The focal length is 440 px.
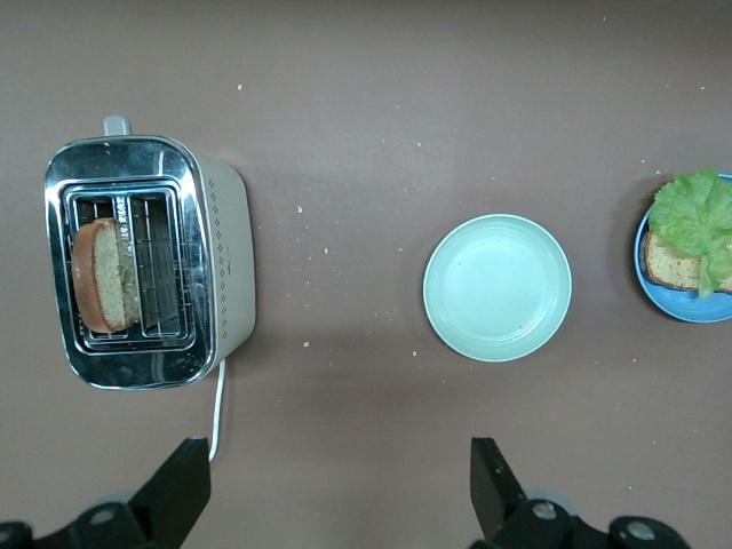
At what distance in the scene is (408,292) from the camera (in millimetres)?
609

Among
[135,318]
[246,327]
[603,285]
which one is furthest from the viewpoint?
[603,285]

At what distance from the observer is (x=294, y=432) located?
630 mm

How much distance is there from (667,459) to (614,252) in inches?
12.37

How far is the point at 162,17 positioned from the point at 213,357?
45.0 centimetres

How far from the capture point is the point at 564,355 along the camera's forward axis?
0.619m

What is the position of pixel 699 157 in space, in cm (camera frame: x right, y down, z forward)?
(44.4, -16.4, 59.1)

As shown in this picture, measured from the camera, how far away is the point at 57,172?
1.349 feet

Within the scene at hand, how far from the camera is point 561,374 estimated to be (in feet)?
2.042

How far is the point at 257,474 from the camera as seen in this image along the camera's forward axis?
637 mm

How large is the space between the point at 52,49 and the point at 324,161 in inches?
15.00

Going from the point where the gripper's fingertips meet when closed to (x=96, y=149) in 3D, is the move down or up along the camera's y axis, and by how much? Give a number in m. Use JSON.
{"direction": "up", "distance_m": 0.183}

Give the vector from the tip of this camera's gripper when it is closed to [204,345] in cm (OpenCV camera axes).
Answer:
(-15.2, 0.3, 26.9)

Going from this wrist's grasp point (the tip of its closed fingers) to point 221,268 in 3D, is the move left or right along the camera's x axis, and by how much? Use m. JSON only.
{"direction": "left", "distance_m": 0.142}

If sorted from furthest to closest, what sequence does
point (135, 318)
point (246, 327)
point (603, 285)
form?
point (603, 285) → point (246, 327) → point (135, 318)

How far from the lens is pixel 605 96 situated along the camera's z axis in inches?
22.92

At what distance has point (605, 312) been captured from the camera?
613 millimetres

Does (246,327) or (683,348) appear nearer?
(246,327)

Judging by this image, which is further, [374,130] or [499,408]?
[499,408]

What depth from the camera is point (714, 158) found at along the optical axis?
59.1 cm

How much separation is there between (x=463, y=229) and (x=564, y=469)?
0.380 m

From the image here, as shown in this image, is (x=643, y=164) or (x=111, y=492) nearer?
(x=643, y=164)

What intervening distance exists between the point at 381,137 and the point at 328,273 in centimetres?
19.5

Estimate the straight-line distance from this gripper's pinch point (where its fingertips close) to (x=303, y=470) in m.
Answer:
0.526

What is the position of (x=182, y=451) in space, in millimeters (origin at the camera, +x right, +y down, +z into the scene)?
(-59, 54, 139)

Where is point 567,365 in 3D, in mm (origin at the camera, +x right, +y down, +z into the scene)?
(279, 122, 621)

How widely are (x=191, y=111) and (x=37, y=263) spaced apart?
0.983ft
